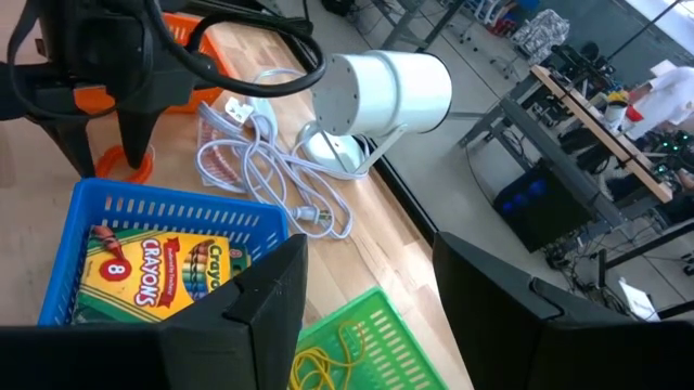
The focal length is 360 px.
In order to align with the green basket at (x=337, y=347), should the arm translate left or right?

Left.

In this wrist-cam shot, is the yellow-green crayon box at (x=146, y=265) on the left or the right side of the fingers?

Left.

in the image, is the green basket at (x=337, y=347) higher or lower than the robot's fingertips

Lower.

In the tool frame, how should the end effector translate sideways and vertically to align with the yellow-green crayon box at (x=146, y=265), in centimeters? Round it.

15 centimeters to the left and 8 centimeters down.

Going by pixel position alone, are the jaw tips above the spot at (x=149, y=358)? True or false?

True.

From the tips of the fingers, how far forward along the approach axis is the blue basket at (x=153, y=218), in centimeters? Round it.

15 centimeters.

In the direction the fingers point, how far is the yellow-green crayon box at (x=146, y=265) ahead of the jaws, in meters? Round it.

0.12 meters.

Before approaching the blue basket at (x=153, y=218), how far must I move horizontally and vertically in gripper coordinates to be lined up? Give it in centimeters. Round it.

16 centimeters to the left and 6 centimeters down.

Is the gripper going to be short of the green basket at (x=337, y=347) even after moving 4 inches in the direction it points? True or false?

True.

